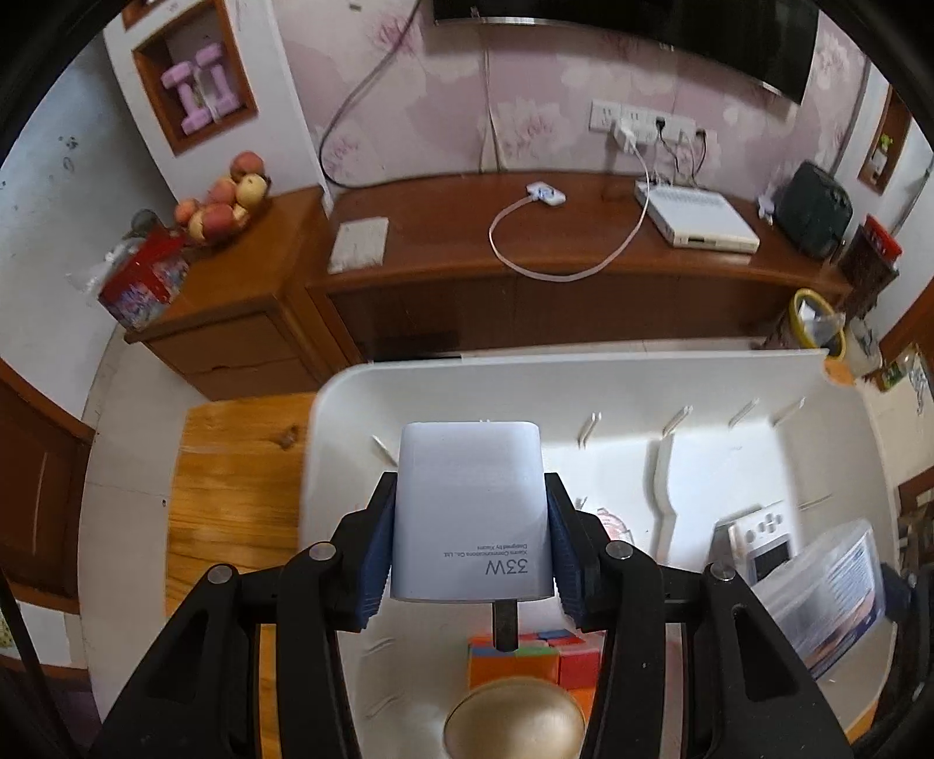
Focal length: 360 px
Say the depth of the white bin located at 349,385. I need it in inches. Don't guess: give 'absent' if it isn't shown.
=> 5.4 inches
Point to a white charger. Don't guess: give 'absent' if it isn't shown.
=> 470,514
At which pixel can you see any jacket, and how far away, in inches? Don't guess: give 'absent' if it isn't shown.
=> absent
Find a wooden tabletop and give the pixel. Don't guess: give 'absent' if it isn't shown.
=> 233,467
